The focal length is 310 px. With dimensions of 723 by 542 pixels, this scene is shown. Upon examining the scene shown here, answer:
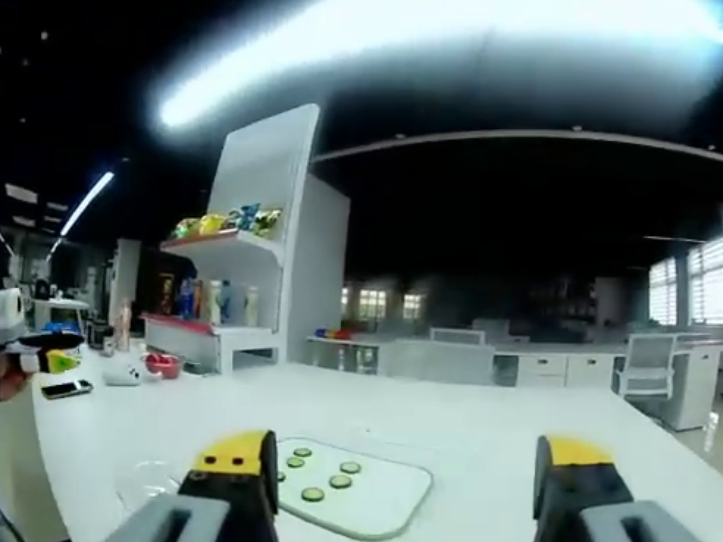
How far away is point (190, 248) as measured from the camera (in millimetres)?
1363

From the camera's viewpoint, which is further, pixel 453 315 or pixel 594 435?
pixel 453 315

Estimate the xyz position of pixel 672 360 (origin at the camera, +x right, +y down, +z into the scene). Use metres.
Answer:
(2.324, 0.658, 1.377)

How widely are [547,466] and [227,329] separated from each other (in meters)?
1.158

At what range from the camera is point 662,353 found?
143.2cm

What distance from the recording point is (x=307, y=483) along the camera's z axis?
35.6 centimetres

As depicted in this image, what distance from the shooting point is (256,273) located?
1.400 metres

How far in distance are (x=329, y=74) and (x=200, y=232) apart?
1821 millimetres

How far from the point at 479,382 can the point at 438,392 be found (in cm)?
22.6

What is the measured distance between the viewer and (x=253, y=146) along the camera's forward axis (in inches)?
64.61

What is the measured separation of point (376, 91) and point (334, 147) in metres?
0.977

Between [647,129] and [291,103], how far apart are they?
3383 mm

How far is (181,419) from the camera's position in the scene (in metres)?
0.530

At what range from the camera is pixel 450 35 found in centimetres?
168.5

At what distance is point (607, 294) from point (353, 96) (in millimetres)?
3972

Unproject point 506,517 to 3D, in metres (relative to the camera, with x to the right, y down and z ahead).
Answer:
(0.164, 0.303, 0.258)

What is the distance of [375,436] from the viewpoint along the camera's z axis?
56.9 cm

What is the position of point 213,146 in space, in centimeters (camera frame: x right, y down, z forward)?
(-177.0, -145.6, 313.7)

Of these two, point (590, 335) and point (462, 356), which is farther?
point (590, 335)

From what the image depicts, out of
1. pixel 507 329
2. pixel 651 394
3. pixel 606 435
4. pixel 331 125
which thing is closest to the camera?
pixel 606 435

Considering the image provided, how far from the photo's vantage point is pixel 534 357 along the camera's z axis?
2.028 meters

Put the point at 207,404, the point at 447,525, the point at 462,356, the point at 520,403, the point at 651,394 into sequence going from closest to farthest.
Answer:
1. the point at 447,525
2. the point at 207,404
3. the point at 520,403
4. the point at 462,356
5. the point at 651,394

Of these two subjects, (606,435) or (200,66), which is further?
(200,66)
